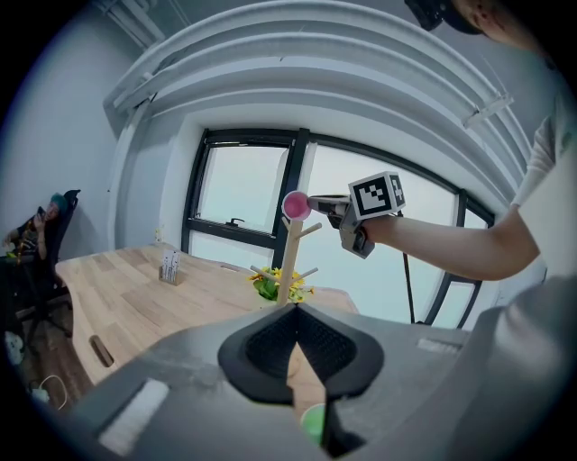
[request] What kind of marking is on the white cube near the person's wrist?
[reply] A black-and-white square fiducial-style pattern
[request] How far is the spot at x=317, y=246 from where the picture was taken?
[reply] 1045 mm
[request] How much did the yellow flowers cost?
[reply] Can't tell from the photo
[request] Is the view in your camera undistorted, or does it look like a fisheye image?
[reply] Fisheye, with dark corners
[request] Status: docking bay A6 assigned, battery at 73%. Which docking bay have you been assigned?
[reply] I have been assigned docking bay A6.
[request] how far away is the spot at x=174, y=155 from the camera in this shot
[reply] 776 mm
